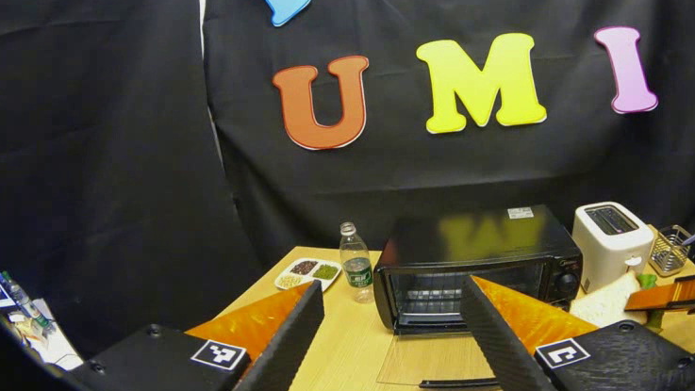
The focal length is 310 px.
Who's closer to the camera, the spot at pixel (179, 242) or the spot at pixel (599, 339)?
The spot at pixel (599, 339)

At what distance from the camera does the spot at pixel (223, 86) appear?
855 mm

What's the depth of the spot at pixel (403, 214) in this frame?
816 mm

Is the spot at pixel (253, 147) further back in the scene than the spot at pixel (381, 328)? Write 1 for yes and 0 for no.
1

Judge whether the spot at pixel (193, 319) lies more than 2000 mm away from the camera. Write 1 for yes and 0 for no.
0

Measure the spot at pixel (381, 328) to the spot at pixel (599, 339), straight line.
505 mm

